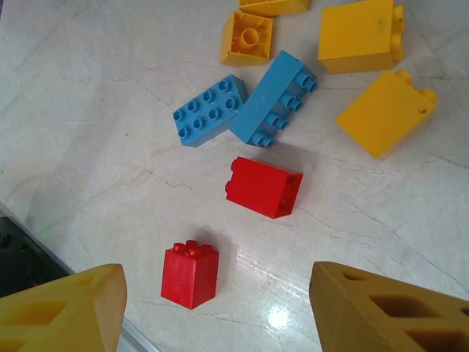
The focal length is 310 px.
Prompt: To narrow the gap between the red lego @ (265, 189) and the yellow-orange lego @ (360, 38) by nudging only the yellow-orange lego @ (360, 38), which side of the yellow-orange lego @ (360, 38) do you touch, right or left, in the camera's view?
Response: right

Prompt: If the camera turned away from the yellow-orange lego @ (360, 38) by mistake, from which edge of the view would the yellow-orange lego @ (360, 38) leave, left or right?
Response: right

